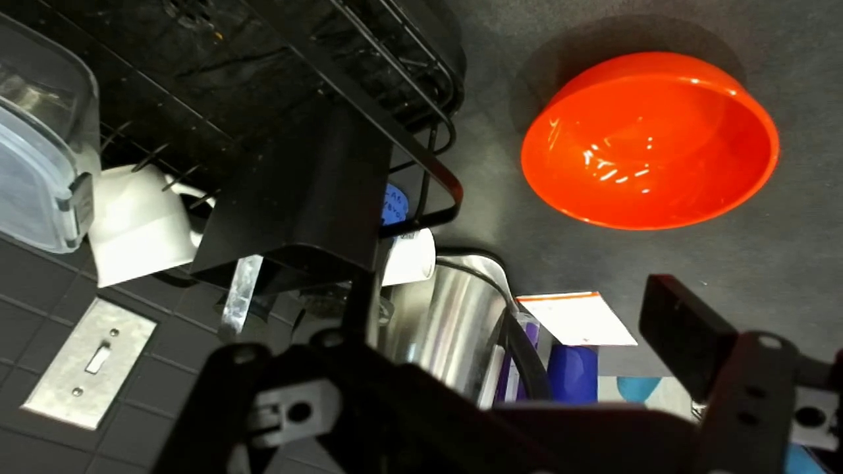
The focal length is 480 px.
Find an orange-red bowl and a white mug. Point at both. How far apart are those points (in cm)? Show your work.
Orange-red bowl: at (649, 141), depth: about 33.3 cm
White mug: at (141, 220), depth: about 41.0 cm
Offset across the image: about 39.8 cm
Depth offset = 41.0 - 33.3 = 7.7 cm
Distance = sqrt(offset across the image^2 + depth offset^2) = sqrt(39.8^2 + 7.7^2) = 40.5 cm
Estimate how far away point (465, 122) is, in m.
0.365
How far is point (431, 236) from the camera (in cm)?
51.6
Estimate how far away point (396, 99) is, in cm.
32.3
